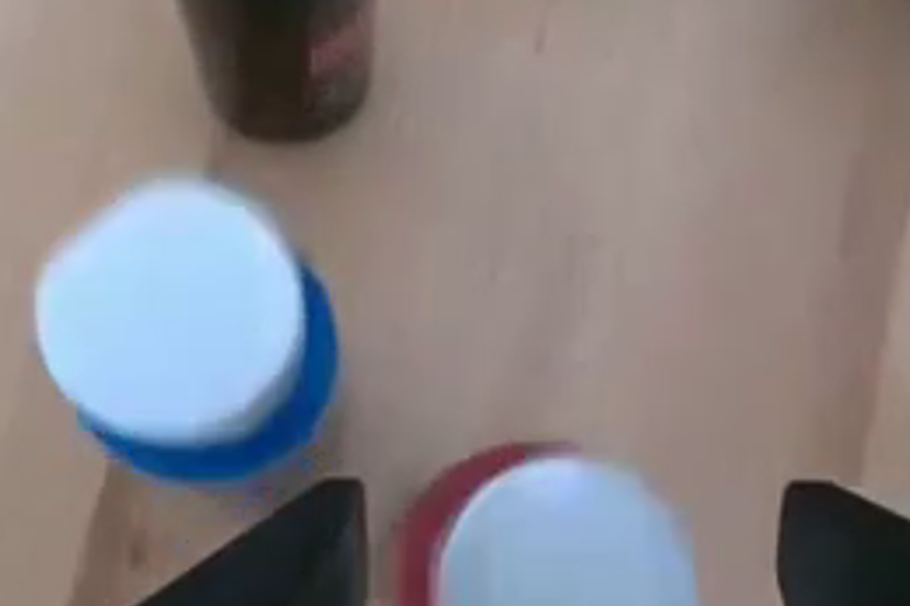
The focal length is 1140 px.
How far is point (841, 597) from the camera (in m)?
0.09
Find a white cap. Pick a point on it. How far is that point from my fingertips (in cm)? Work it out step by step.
Where the fingertips would meet: pixel (583, 541), depth ≈ 11.0 cm
White cap: pixel (169, 295), depth ≈ 10.8 cm
Forward = object depth - fingertip depth = 10.8 - 11.0 = -0.2 cm
Right of the fingertips ≈ -4.0 cm
Down from the fingertips ≈ -2.4 cm
Straight-line distance = √(forward² + right² + down²) = √((-0.2)² + (-4.0)² + (-2.4)²) = 4.7 cm
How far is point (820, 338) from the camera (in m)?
0.22
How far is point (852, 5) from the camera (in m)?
0.24
